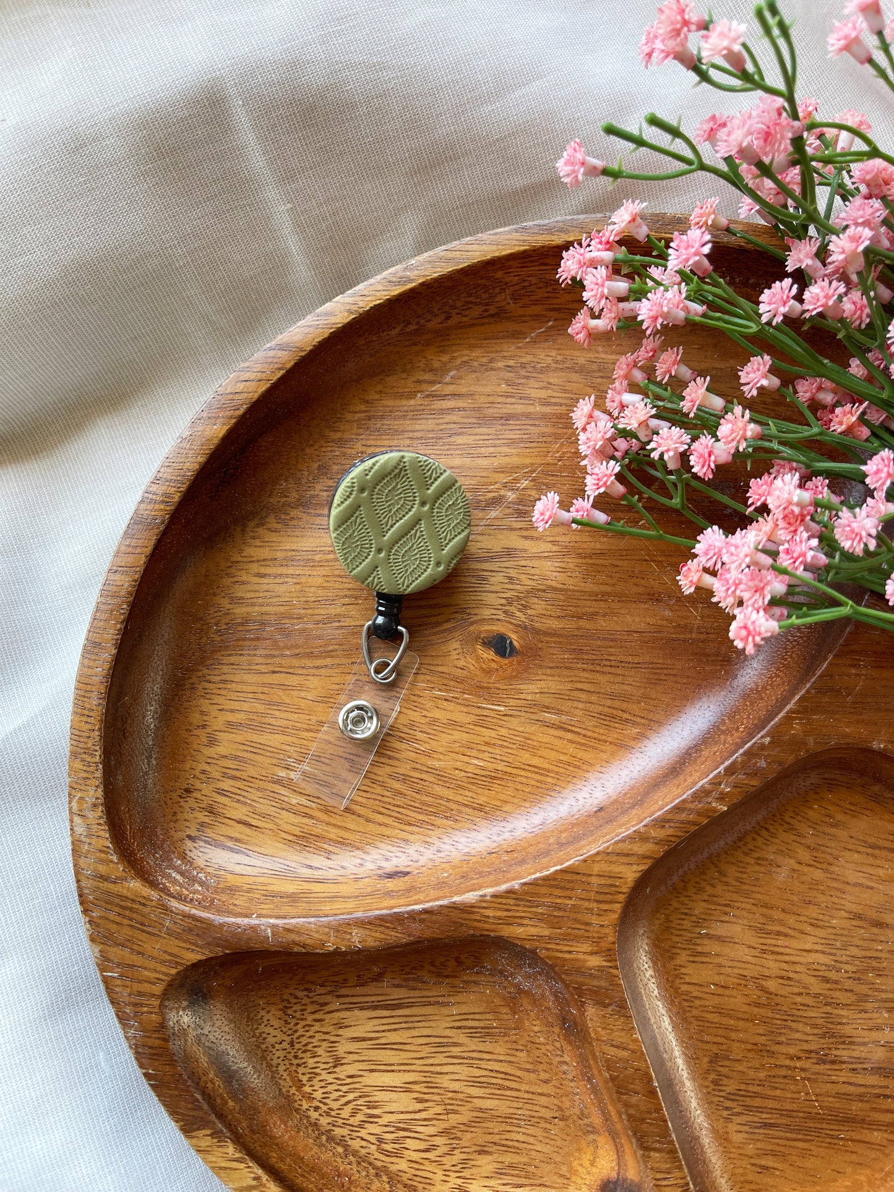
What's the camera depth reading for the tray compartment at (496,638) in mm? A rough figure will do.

Roughly 324 millimetres from the viewpoint.

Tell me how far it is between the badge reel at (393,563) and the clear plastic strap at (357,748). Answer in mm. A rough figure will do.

About 47 millimetres.

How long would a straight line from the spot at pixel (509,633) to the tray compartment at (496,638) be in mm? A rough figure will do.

About 3 millimetres.

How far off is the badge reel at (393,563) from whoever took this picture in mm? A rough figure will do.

Roughly 313 millimetres.

